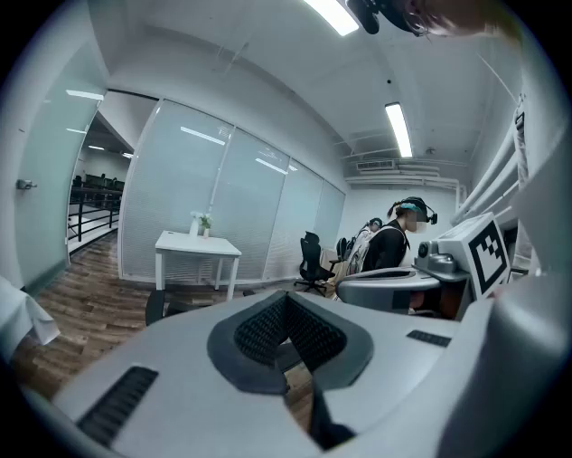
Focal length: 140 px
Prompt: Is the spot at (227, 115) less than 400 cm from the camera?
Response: Yes.

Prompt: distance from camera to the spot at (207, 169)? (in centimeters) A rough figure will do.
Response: 152 cm.

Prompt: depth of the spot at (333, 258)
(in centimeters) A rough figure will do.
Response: 234 cm.

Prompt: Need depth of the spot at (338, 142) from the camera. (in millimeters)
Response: 2805 mm.

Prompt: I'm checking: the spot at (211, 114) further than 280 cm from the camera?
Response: No.

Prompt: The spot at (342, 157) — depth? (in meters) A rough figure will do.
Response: 3.06 m.

